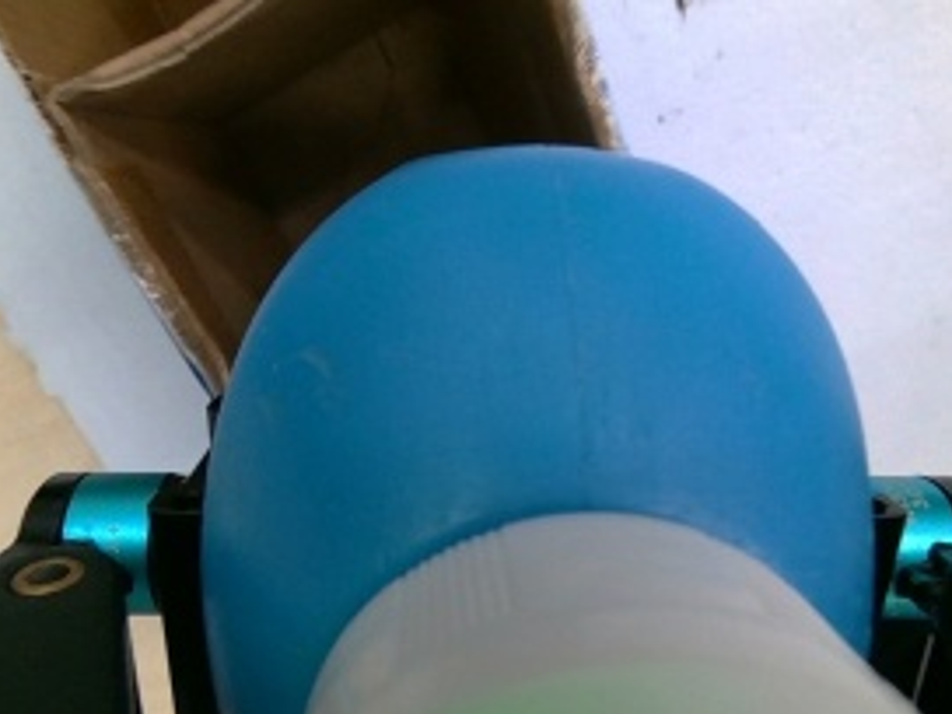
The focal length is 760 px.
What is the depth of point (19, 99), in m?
0.306
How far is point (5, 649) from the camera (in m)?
0.072
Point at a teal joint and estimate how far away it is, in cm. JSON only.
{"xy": [106, 519], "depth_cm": 9.9}
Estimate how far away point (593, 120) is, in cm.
14.8
